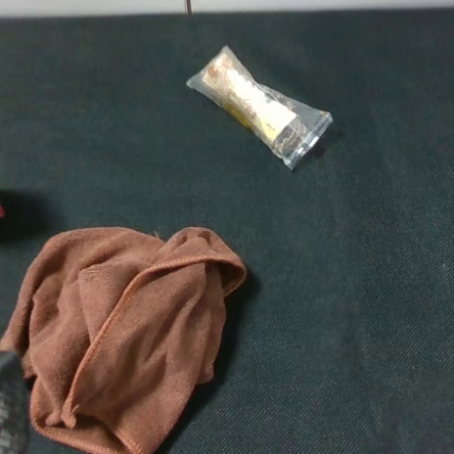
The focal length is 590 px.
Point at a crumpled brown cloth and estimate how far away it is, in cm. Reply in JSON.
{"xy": [123, 332], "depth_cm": 35.7}
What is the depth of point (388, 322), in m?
0.43
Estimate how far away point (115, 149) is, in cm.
51.3
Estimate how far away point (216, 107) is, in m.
0.54
